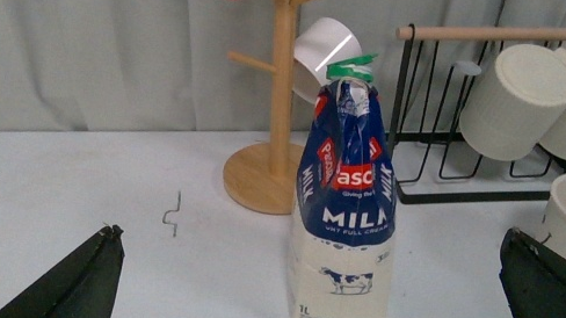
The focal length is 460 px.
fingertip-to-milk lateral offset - Right: 4.4 cm.
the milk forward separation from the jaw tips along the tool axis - 14.6 cm.
